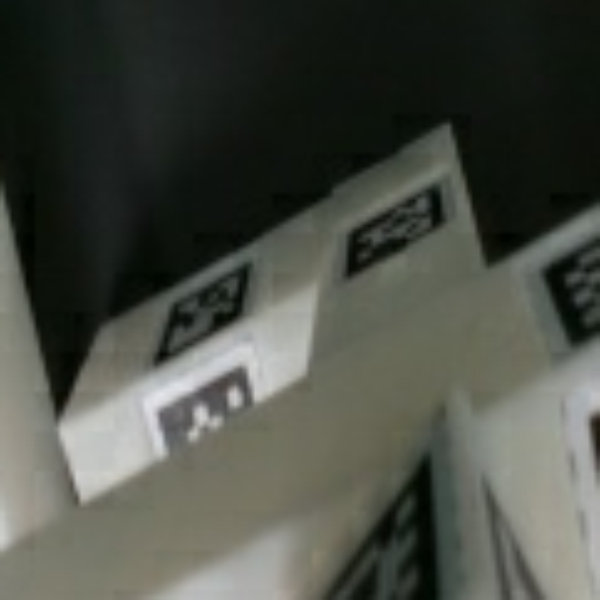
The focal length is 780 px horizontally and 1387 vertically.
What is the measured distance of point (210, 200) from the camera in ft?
0.641

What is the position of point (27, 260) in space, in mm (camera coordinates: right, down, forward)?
(-66, -5, 203)

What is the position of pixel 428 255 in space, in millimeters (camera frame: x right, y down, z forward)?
(22, -4, 135)

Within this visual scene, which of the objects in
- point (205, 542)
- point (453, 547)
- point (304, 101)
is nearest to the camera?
point (453, 547)

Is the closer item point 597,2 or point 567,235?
point 567,235

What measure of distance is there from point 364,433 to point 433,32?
97 millimetres

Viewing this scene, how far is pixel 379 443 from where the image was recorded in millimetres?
97

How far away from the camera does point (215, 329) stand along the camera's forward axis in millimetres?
172

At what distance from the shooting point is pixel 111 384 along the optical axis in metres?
0.176

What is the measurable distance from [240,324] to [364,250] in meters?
0.030

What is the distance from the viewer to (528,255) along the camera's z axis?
0.378ft

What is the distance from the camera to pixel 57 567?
0.386ft

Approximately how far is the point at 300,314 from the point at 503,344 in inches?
2.77

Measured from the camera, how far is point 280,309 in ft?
0.542

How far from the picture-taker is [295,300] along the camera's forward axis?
0.165 metres

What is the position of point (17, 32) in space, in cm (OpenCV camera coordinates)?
(-6.5, -3.5, 19.4)

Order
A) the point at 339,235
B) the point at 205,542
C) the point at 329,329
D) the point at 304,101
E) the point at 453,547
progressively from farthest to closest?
the point at 304,101 → the point at 339,235 → the point at 329,329 → the point at 205,542 → the point at 453,547

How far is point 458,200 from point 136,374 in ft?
0.240

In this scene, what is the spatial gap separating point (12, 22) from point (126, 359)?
53mm

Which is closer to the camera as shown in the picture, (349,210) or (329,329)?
(329,329)

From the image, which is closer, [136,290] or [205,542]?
[205,542]

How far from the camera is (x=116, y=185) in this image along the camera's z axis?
197mm

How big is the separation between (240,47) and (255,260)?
0.029 meters
